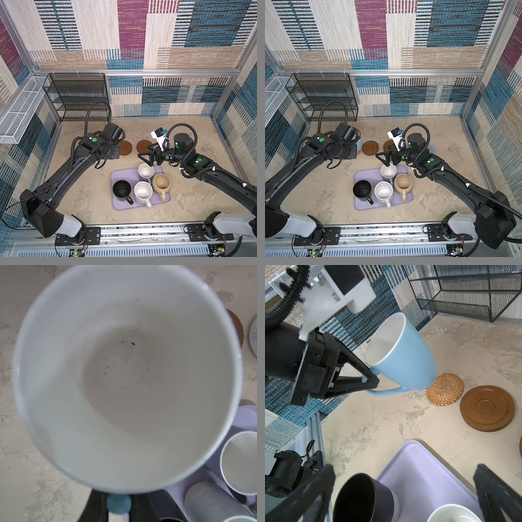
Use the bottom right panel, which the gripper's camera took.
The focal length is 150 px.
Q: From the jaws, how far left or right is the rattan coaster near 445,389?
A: 12.1 centimetres to the right
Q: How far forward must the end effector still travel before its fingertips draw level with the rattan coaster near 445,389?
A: about 31.0 centimetres
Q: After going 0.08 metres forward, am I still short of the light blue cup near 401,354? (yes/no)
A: yes
